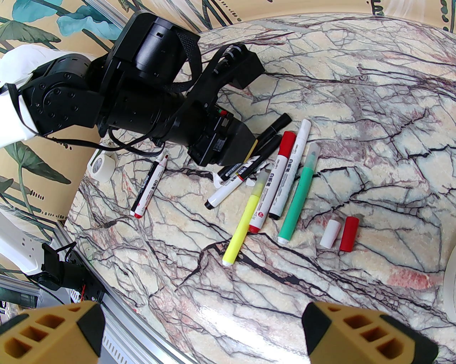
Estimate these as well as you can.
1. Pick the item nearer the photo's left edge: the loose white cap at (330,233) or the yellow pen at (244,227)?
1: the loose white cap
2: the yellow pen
2
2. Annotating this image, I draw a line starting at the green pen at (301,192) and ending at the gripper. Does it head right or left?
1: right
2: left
2
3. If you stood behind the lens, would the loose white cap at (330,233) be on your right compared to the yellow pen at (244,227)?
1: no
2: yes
2
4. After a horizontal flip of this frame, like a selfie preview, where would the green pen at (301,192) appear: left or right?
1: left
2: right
1
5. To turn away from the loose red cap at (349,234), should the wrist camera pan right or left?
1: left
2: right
1
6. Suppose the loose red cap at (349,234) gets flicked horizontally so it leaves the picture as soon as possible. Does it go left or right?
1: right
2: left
1
